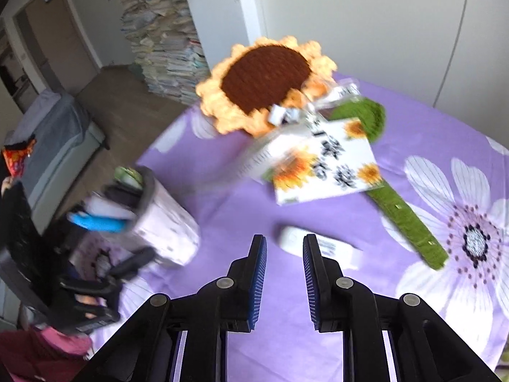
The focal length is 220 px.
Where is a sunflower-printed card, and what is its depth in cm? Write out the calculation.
Position in the image: (336, 163)
Edges: (277, 168), (372, 152)
Apparent span = sqrt((372 - 277)**2 + (168 - 152)**2) = 96 px
Physical span ~ 10.4 cm
Depth = focal length * physical span / apparent span = 220 * 10.4 / 96 = 23.8 cm
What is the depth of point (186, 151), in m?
0.30
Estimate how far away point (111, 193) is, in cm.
11.9
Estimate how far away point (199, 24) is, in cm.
56.7
